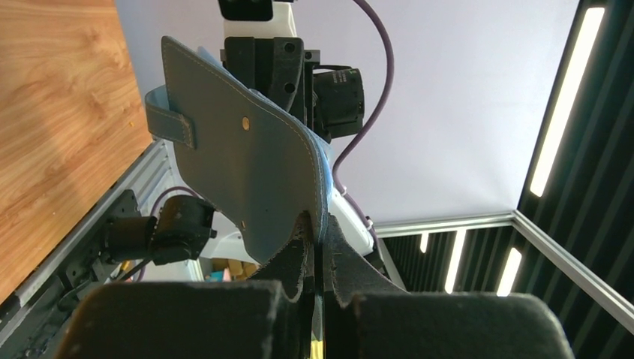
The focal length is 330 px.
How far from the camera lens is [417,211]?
0.89 m

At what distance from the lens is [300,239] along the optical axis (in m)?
0.11

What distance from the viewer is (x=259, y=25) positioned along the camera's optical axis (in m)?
0.26

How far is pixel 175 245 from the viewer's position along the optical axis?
0.43 metres

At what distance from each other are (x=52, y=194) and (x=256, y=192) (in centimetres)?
33.8

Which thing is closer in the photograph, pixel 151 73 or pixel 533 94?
pixel 151 73

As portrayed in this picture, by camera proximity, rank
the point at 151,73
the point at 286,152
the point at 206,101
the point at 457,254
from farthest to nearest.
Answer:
the point at 457,254 → the point at 151,73 → the point at 206,101 → the point at 286,152

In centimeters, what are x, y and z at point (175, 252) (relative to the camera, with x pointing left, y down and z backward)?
(19.1, 9.9, -44.1)

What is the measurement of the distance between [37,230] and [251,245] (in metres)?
0.30

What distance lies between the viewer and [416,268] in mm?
4468

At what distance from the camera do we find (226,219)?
0.48 metres

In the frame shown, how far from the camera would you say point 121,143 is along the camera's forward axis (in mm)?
539

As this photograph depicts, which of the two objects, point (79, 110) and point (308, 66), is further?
point (79, 110)

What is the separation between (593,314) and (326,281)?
2.78 meters

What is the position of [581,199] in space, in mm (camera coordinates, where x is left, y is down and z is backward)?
(-1683, 126, -2008)

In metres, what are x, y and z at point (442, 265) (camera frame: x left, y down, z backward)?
(-1.509, 1.035, -3.859)

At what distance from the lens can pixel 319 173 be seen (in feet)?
0.41

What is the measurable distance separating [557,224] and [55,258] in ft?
8.61

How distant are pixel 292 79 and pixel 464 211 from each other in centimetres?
81.3

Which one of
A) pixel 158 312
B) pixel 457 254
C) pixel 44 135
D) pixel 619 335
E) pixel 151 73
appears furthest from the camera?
pixel 457 254

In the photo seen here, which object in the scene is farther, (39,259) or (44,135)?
(44,135)

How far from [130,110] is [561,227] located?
2.55 meters

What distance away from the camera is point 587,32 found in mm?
1806
